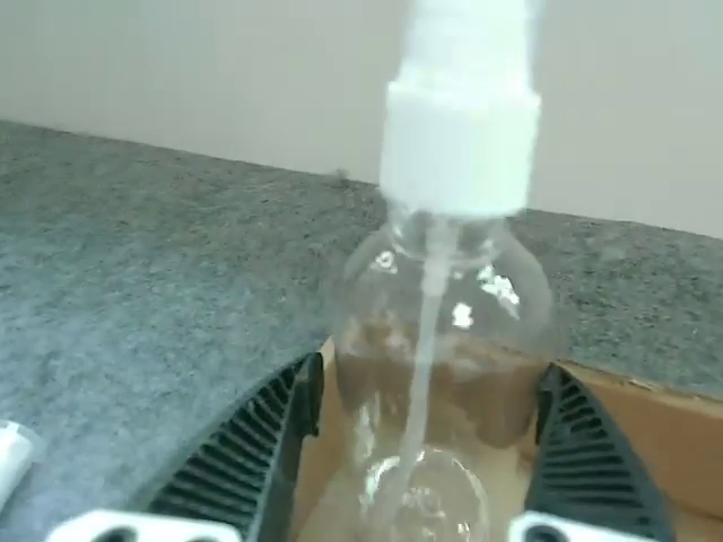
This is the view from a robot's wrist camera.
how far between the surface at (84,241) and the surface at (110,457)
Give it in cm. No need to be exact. 15 centimetres.
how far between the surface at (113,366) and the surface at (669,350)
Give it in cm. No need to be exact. 21 centimetres.
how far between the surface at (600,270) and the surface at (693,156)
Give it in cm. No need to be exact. 7 centimetres.
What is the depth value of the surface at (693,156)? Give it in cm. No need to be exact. 23 centimetres.
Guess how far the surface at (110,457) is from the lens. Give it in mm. 166 millimetres.
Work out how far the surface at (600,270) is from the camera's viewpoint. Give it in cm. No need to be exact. 23 centimetres.
